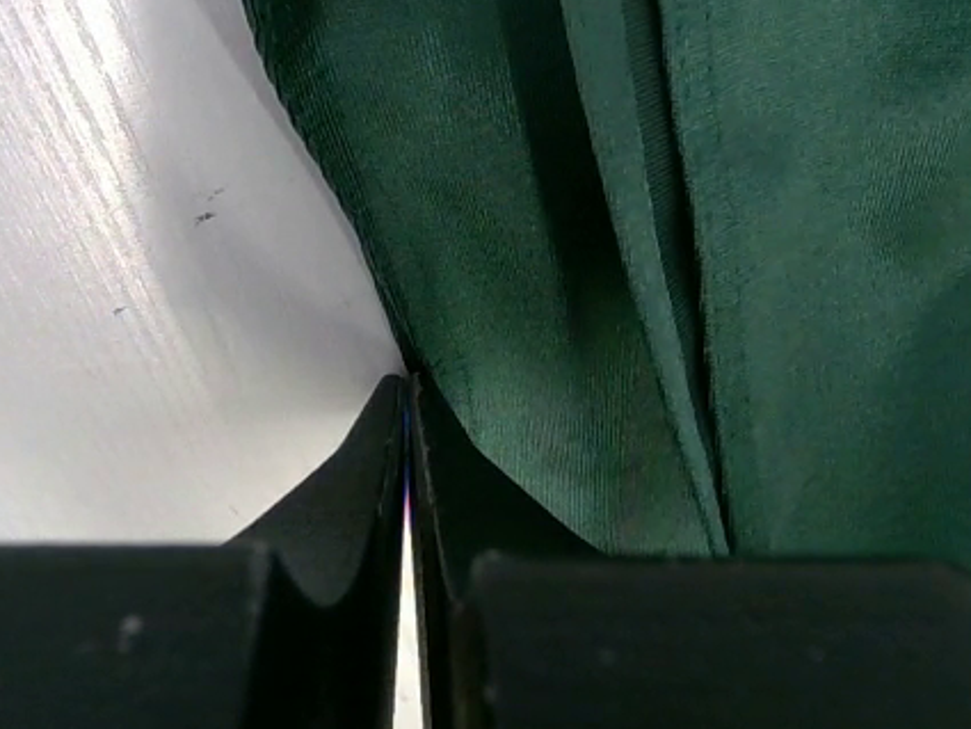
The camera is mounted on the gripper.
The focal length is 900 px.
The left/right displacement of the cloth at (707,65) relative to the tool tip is 0.042 m right.
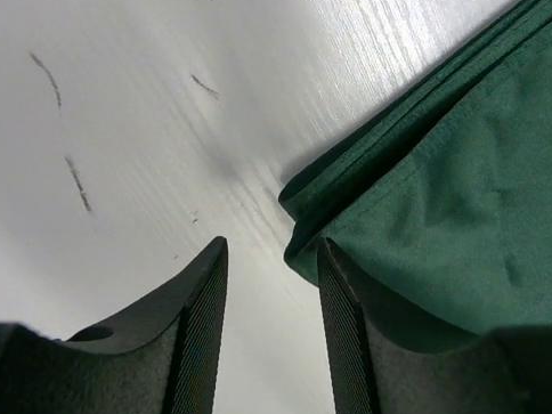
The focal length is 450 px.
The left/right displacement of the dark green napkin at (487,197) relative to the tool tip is 0.083 m right.
